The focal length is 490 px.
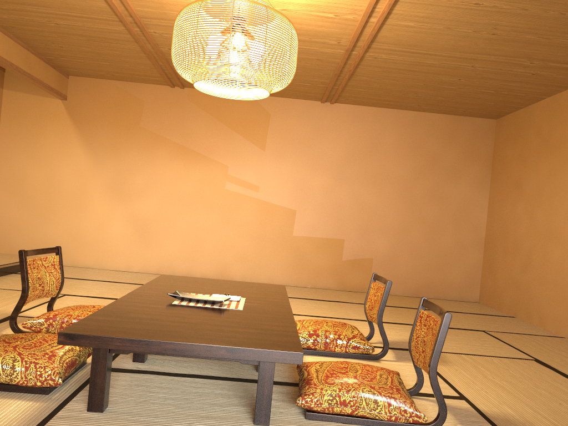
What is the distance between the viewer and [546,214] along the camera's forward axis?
5.28m

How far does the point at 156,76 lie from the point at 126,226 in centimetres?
197

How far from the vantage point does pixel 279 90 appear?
323cm

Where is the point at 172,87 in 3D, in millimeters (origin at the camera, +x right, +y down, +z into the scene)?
(-1466, -1786, 6484)

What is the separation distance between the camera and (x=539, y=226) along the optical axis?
17.6 feet

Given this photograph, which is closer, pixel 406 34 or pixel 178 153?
pixel 406 34

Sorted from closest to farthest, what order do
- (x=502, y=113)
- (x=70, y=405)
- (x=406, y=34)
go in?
(x=70, y=405) → (x=406, y=34) → (x=502, y=113)

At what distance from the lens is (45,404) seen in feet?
6.96

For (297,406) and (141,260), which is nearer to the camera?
(297,406)

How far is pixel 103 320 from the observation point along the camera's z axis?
225 cm

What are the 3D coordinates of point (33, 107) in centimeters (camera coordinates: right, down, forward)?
(-329, -151, 645)

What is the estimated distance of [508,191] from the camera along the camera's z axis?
20.2 feet

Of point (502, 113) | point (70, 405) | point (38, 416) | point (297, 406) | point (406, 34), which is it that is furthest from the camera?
point (502, 113)

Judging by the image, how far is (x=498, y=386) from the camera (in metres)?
2.98

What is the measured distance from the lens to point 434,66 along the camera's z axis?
15.6 feet

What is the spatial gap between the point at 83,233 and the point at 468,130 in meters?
5.34

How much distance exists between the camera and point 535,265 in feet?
17.7

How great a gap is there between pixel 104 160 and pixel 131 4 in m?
2.94

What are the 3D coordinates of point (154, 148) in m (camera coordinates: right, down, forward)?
(-1.72, -0.98, 6.52)

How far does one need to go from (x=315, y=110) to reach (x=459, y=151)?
2.03 m

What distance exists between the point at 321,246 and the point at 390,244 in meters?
0.93

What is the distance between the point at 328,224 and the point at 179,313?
4.25 meters
